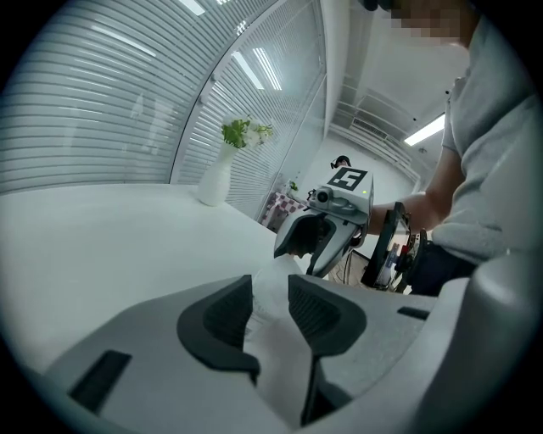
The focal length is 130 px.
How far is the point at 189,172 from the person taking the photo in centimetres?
46.2

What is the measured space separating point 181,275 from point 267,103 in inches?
34.37

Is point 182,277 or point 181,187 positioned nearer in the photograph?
point 182,277

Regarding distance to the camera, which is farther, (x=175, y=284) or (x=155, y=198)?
(x=155, y=198)

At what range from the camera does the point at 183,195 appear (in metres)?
0.376

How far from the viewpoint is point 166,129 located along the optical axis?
0.948ft

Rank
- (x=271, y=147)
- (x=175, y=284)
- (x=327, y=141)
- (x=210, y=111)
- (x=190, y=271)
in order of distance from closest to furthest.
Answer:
(x=175, y=284) < (x=190, y=271) < (x=210, y=111) < (x=271, y=147) < (x=327, y=141)

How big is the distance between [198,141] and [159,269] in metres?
0.483

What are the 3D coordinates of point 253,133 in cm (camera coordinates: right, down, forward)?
(-4.8, -23.1, 31.8)

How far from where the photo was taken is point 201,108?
1.100 ft

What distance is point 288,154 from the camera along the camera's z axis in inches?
51.83

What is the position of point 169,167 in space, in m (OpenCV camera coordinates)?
(-0.361, -0.176, 0.372)

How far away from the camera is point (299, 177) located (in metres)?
2.529

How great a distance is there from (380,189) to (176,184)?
4.209 meters

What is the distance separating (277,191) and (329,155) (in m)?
2.392

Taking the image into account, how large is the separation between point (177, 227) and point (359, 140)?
3.745 m

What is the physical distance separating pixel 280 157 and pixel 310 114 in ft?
2.374

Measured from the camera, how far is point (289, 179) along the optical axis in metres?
1.858

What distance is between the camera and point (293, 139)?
1.197 metres

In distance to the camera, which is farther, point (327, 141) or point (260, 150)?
point (327, 141)

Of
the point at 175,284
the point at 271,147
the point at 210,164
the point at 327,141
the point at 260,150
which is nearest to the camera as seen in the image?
the point at 175,284

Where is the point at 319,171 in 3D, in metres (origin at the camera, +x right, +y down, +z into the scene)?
(1.285, -1.192, 3.167)

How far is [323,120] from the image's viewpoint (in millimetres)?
1871
